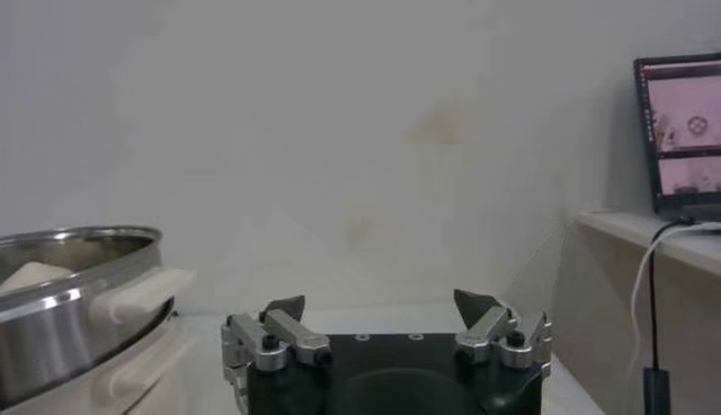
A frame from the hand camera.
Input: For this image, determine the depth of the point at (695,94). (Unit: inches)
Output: About 24.5 in.
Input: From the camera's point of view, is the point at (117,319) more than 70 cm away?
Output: No.
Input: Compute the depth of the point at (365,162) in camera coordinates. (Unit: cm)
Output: Close to 66.2 cm.
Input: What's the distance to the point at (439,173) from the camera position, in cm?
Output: Maybe 66.8 cm.
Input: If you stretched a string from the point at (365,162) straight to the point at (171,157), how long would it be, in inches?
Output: About 13.5 in.
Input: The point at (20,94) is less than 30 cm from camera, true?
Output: No.
